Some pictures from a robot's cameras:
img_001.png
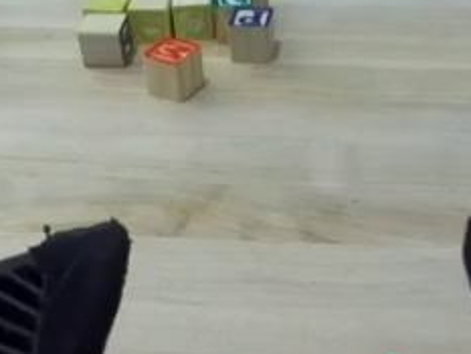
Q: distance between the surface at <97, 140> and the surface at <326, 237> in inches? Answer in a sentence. The Euclidean distance from the surface at <97, 140> to the surface at <326, 237> measures 6.6 in.
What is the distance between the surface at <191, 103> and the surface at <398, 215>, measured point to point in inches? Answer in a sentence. The Euclidean distance from the surface at <191, 103> to the surface at <398, 215> measures 6.8 in.
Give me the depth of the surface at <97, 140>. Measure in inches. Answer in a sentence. Seen from the camera, the surface at <97, 140> lies at a depth of 19.0 in.
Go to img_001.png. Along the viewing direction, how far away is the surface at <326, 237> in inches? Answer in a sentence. From the lens, the surface at <326, 237> is about 15.9 in away.
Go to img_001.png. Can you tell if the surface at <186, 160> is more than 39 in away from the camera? nope
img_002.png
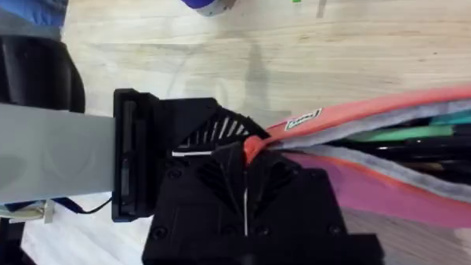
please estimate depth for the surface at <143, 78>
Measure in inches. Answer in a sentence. The camera is separated from the surface at <143, 78> by 19.4 in.
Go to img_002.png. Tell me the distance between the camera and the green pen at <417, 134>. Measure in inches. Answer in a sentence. Measured from the camera, the green pen at <417, 134> is 7.4 in away.
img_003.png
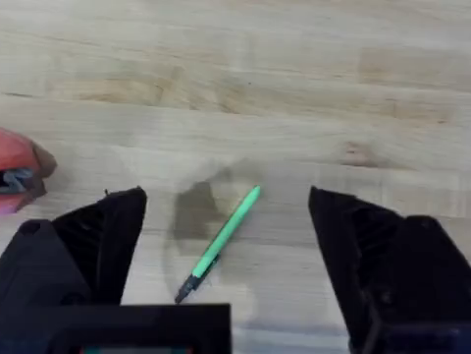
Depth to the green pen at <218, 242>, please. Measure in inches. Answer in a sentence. The distance between the lens and the green pen at <218, 242> is 14.7 in.
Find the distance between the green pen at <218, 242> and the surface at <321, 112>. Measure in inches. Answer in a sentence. Measured point to point, the green pen at <218, 242> and the surface at <321, 112> are 7.0 in apart.
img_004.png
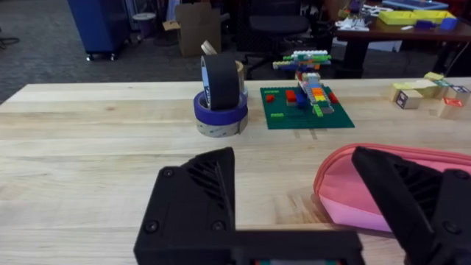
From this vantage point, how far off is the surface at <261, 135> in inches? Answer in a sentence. From the lens, the surface at <261, 135> is about 19.0 in away.
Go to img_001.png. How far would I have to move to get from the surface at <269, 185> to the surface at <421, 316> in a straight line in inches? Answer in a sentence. distance from the surface at <269, 185> to the surface at <421, 316> is roughly 5.0 in
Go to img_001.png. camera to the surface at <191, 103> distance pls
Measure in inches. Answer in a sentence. Looking through the camera, the surface at <191, 103> is about 20.1 in away.
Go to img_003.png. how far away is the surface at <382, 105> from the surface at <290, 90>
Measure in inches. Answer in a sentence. The segment joining the surface at <290, 90> and the surface at <382, 105> has a length of 4.0 in.
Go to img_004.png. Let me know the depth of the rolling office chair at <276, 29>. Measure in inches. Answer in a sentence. Seen from the camera, the rolling office chair at <276, 29> lies at a depth of 88.1 in.
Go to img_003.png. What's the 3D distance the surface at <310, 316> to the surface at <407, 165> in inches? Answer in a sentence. A string stretched from the surface at <310, 316> to the surface at <407, 165> would measure 7.6 in.
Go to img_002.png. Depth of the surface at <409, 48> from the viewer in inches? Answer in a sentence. The range from the camera to the surface at <409, 48> is 10.2 in.
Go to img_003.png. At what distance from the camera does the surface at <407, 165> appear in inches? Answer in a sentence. Along the camera's viewing axis, the surface at <407, 165> is 15.6 in out.
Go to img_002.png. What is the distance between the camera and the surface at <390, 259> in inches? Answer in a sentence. Along the camera's viewing axis, the surface at <390, 259> is 10.0 in out.
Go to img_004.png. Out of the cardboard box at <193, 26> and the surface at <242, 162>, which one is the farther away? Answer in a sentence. Comparing how far the cardboard box at <193, 26> and the surface at <242, 162> are from the camera, the farther is the cardboard box at <193, 26>.
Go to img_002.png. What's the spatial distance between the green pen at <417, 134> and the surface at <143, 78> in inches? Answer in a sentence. Between the green pen at <417, 134> and the surface at <143, 78>, the distance is 16.6 in.
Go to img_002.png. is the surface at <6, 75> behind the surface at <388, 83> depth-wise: nope
